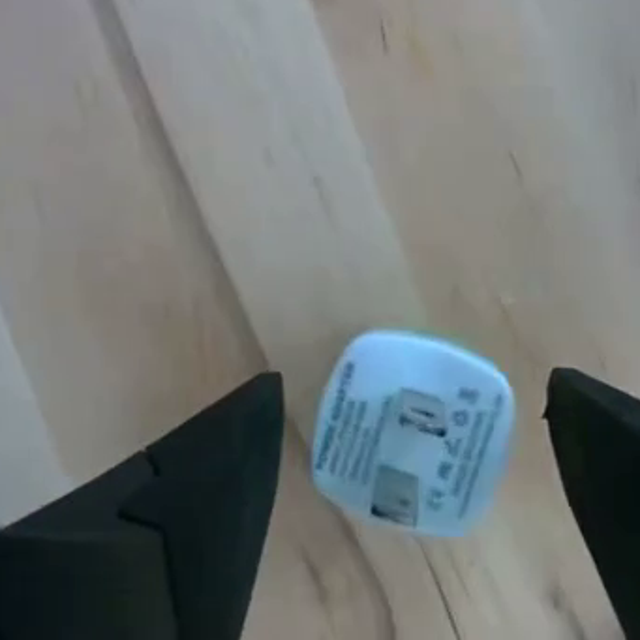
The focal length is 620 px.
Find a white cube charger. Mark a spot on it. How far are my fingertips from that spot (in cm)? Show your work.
Where the fingertips would meet: at (429, 403), depth ≈ 10.9 cm
White cube charger: at (411, 434), depth ≈ 10.9 cm
Forward = object depth − fingertip depth = 10.9 − 10.9 = 0.0 cm
Right of the fingertips ≈ -0.3 cm
Down from the fingertips ≈ 0.6 cm
Total distance = √(forward² + right² + down²) = √(0.0² + (-0.3)² + 0.6²) = 0.7 cm
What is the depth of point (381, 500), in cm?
11.1
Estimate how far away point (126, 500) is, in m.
0.06
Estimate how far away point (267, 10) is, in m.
0.13
